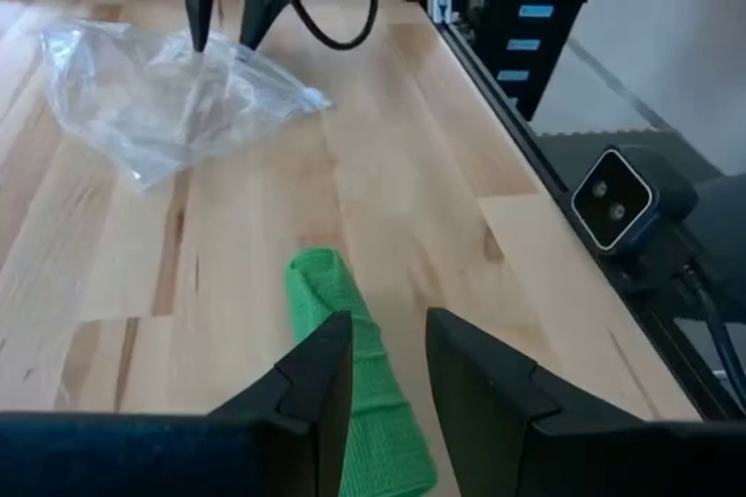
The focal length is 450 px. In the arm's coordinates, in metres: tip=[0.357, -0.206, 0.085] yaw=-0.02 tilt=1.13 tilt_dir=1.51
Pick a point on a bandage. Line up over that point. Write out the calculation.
Bandage: pixel (339, 298)
Spot straight below the gripper: (359, 431)
Error right in the image ≈ -0.008 m
Error up in the image ≈ 0.054 m
Image right, in the arm's axes = (cos(yaw), sin(yaw)) = (cos(-0.02), sin(-0.02)) = (1.000, -0.020)
Image up, in the arm's axes = (-sin(yaw), cos(yaw)) = (0.020, 1.000)
Move = error right × image right + error up × image up = -0.008 × (1.000, -0.020) + 0.054 × (0.020, 1.000) = (-0.007, 0.054) m
Goal = tip + move = (0.357, -0.206) + (-0.007, 0.054) = (0.350, -0.152) m
Length of the move = √((-0.007)² + 0.054²) = 0.054 m
Lined up before moving (within 0.02 m)? 0.054 ≥ 0.02, so no
